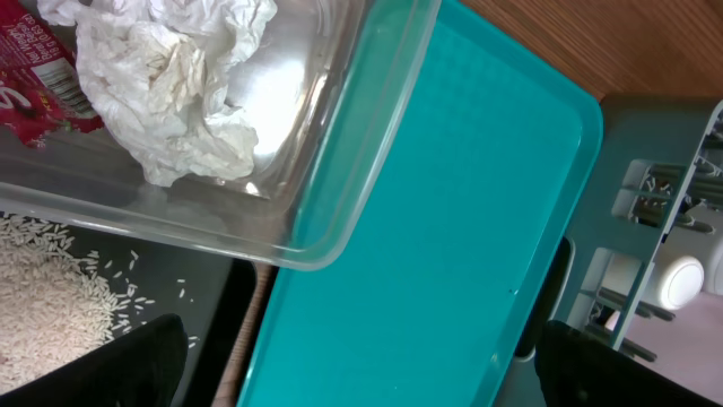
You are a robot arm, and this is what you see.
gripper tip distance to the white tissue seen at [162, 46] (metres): 0.17
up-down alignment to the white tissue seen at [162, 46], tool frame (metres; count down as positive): -0.06
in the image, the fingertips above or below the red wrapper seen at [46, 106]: below
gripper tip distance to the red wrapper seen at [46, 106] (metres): 0.19
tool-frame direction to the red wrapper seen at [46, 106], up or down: up
